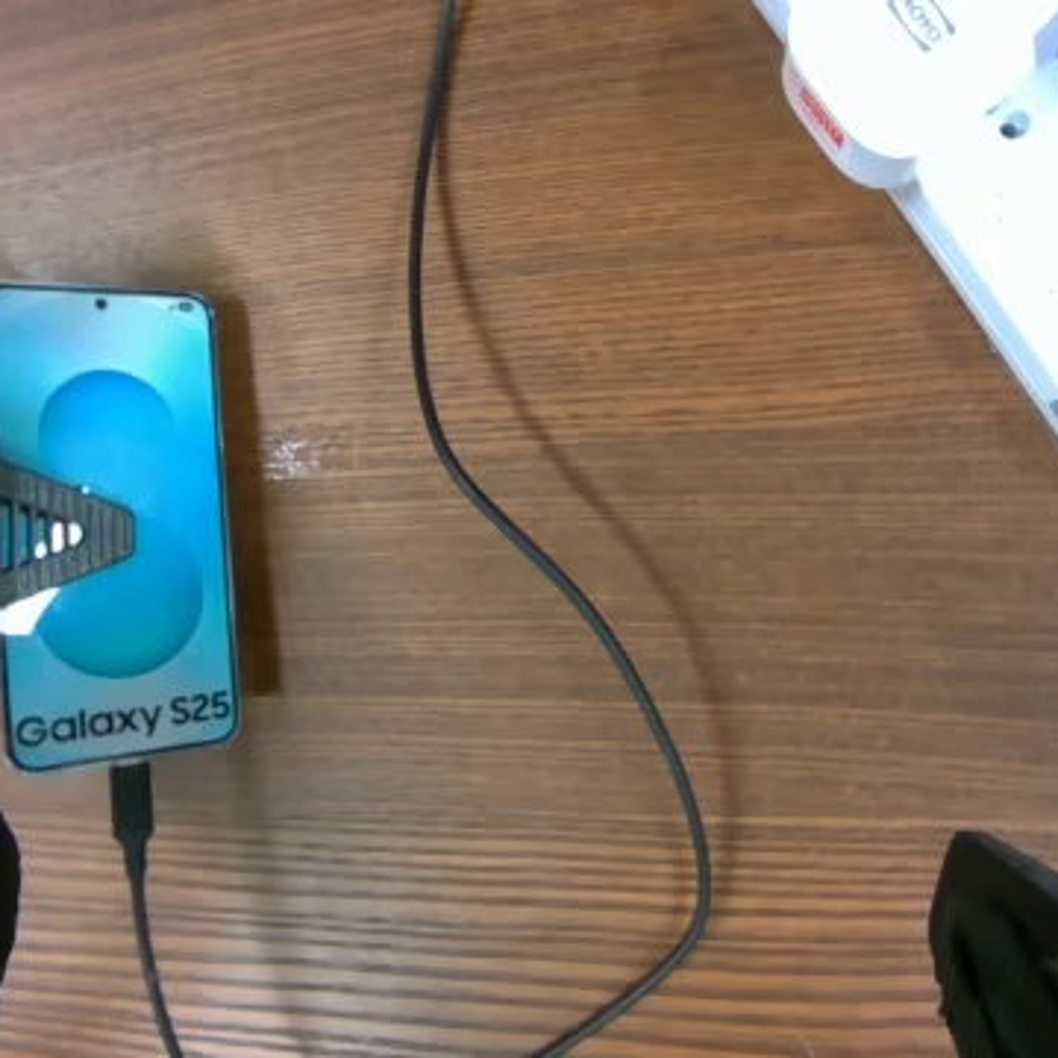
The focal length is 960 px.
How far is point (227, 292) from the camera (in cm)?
32.0
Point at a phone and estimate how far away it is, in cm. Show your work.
Position in the image: (104, 407)
Edge pixels: (95, 288), (124, 755)
Size in the image = sqrt((124 - 95)**2 + (755 - 288)**2) = 468 px
True size ~ 14.7 cm
Depth = focal length * true size / size in the image = 960 * 14.7 / 468 = 30.2 cm
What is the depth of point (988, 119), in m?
0.241
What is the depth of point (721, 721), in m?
0.290
